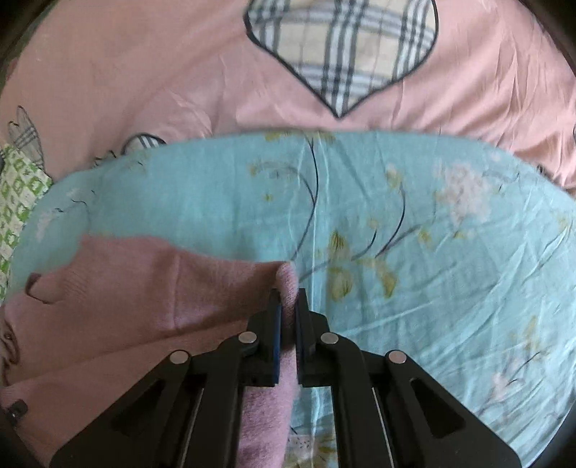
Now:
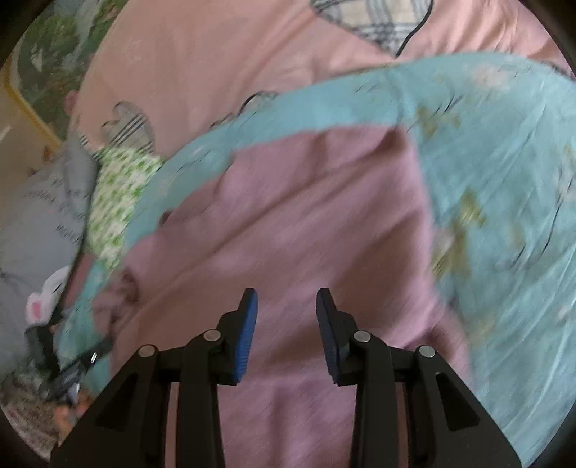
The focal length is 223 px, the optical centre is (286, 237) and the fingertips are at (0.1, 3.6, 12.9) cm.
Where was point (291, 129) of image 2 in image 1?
[147, 216]
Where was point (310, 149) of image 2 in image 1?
[150, 278]
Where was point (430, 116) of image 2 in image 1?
[351, 258]
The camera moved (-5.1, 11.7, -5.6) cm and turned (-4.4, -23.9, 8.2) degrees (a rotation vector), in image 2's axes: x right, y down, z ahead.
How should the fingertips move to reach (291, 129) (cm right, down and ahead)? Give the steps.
In image 1: (147, 216)
Lens distortion: too large to triangulate
Estimated depth ~ 25.7 cm
Right of the camera ~ 0.5 cm
Down from the camera ~ -13.7 cm
From the fingertips = (right, down, depth) - fingertips = (0.5, -13.7, 25.7) - (0.1, 3.6, 12.9) = (0.4, -17.3, 12.8) cm
Between the fingers? no
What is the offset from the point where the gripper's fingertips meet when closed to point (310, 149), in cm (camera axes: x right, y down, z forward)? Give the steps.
In image 1: (150, 278)
Lens distortion: too large to triangulate
Estimated depth ~ 21.5 cm
Right of the camera ~ 2.5 cm
Down from the camera ~ -9.1 cm
From the fingertips = (right, down, depth) - fingertips = (2.5, -9.1, 21.5) - (0.1, 3.6, 12.9) = (2.4, -12.7, 8.6) cm
Between the fingers? no
